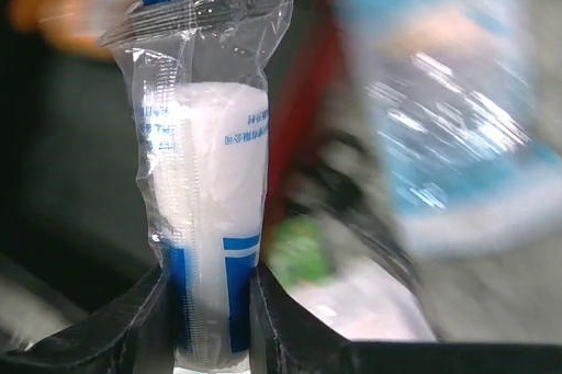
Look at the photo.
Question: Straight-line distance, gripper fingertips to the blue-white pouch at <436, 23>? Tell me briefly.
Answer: Around 0.215 m, I'd say.

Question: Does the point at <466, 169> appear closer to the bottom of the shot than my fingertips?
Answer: No.

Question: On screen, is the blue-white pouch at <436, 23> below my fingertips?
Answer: No.

